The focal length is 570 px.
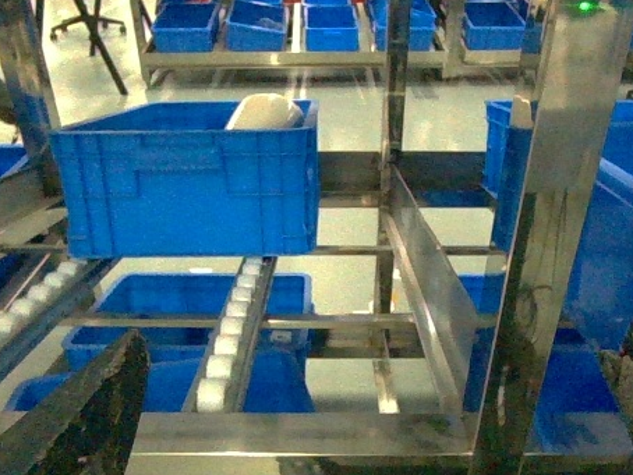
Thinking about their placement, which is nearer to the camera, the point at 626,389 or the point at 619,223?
the point at 626,389

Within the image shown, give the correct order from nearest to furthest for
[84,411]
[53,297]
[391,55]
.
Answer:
[84,411] < [53,297] < [391,55]

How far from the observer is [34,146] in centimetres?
104.4

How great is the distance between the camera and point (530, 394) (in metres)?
0.364

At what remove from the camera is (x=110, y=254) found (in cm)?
71.3

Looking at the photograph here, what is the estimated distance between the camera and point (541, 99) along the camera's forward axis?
0.264 m

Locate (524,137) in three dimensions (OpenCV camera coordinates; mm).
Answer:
(107, -52, 282)

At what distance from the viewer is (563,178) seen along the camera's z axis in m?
0.285

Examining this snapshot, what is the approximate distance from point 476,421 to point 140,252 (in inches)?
18.65

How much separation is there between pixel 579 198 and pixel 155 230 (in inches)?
20.86

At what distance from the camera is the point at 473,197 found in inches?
41.39

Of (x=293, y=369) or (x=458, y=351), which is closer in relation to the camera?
(x=458, y=351)

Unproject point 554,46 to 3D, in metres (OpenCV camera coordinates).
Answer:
(0.109, -0.088, 0.251)

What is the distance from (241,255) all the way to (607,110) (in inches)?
20.35

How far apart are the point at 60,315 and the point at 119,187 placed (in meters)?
0.162

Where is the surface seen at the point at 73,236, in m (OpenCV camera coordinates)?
(-0.300, -0.002, 0.705)

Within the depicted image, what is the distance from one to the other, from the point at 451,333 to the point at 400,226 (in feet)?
1.140

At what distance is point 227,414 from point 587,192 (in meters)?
0.306

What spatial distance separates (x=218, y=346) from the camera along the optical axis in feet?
1.779

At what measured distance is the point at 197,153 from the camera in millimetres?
661

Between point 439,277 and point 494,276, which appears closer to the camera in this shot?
point 494,276

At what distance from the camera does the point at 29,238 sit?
947 millimetres

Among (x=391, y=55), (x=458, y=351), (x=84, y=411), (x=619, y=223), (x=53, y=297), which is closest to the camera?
(x=84, y=411)
